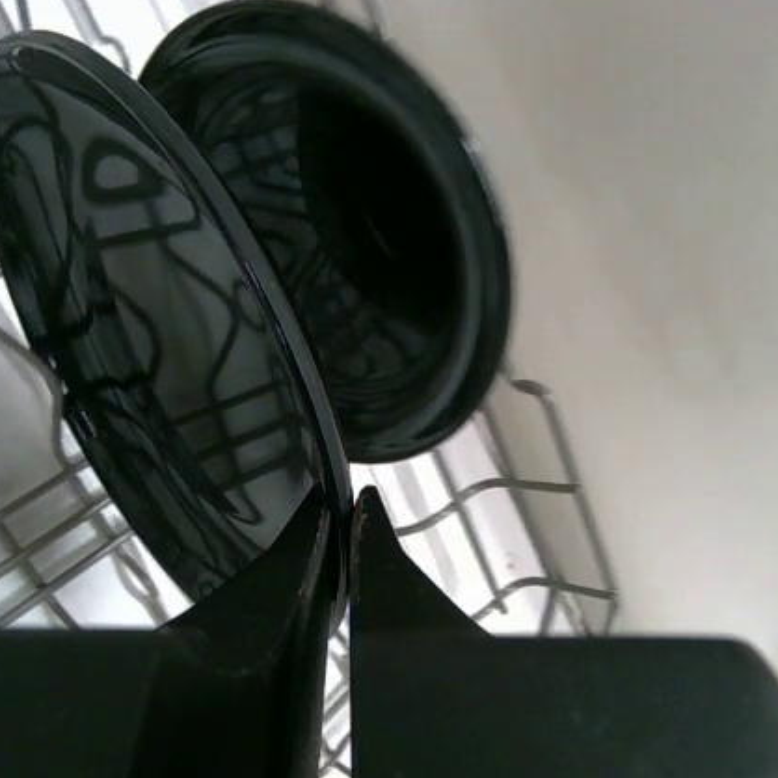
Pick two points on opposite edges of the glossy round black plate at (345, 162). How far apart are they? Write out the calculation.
Real size ≈ 13.0 cm
Opposite edges: (243, 1), (471, 413)
Size in pixels = √((471 − 243)² + (413 − 1)²) = 471 px
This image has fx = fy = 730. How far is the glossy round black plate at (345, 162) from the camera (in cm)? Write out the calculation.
Depth = focal length × real size ÷ size in pixels = 730 × 13.0 ÷ 471 = 20.1 cm
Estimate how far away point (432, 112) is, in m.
0.182
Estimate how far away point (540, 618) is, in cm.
43.7
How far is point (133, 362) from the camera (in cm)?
18.1
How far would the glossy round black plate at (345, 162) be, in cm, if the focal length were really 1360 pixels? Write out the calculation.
Depth = focal length × real size ÷ size in pixels = 1360 × 13.0 ÷ 471 = 37.5 cm
